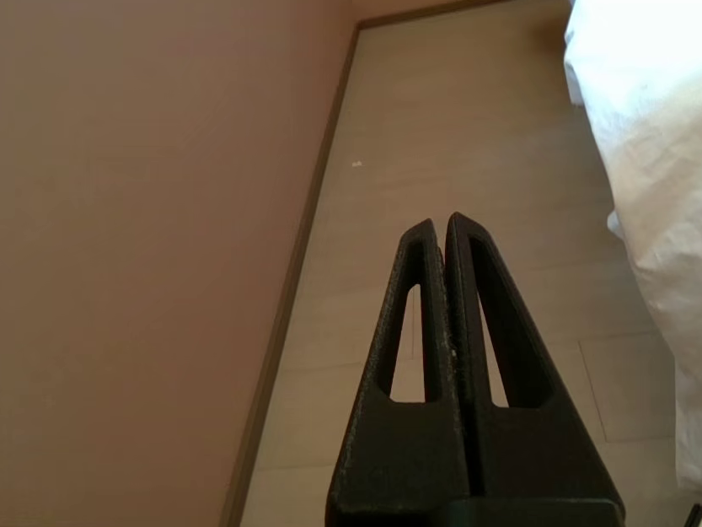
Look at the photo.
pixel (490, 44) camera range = 6.0 feet
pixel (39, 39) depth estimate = 1.8 feet
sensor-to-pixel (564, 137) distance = 4.4 feet
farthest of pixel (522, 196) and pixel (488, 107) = Pixel (488, 107)
